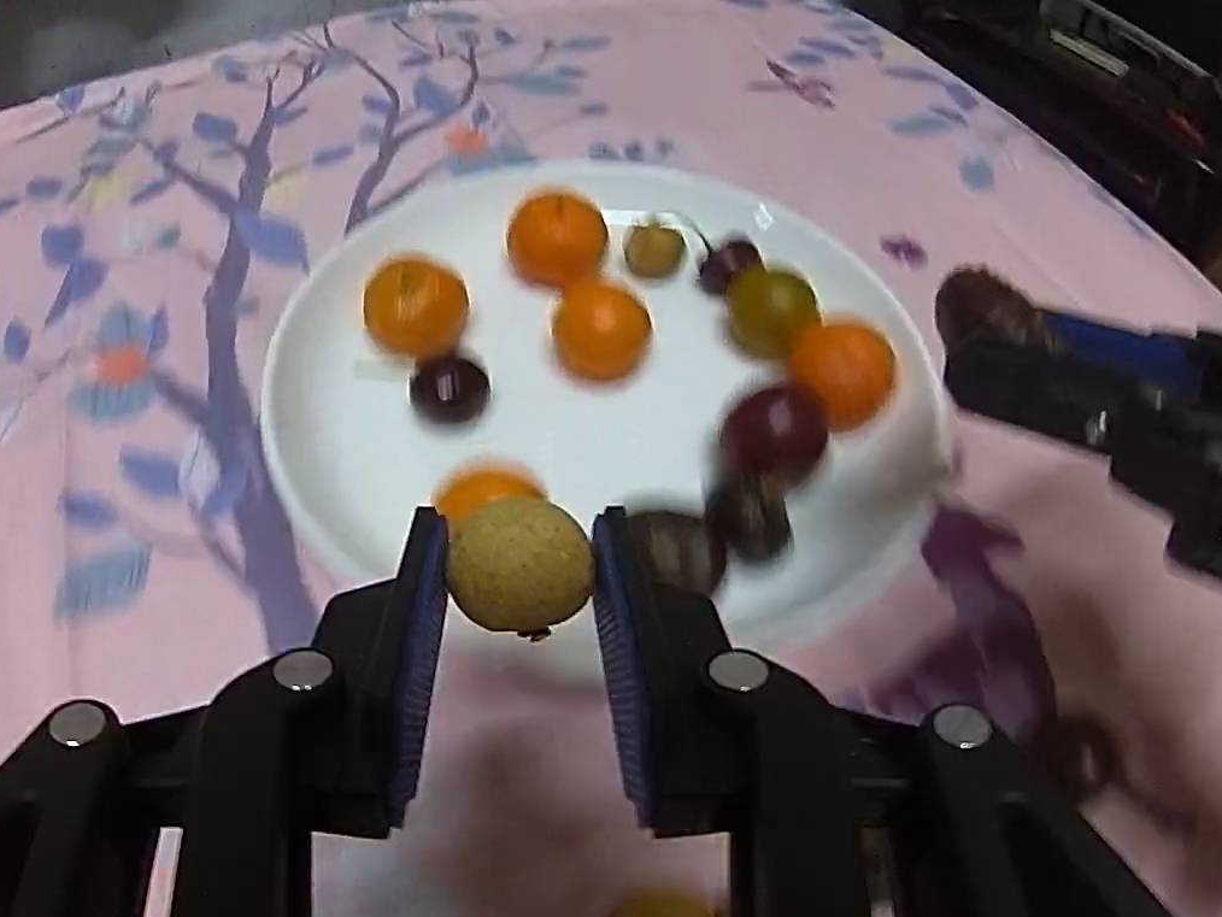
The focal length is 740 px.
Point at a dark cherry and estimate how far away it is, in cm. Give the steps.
Location: (450, 391)
Opposite edges: (410, 389), (489, 389)
Apparent span = 489 - 410 = 79 px
Actual span: about 2.9 cm
Distance = focal length * actual span / apparent span = 740 * 2.9 / 79 = 27.2 cm
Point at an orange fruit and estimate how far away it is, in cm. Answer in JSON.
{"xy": [844, 364], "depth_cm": 25.4}
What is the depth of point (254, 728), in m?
0.064
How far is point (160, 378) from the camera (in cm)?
30.1
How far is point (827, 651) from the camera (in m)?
0.213
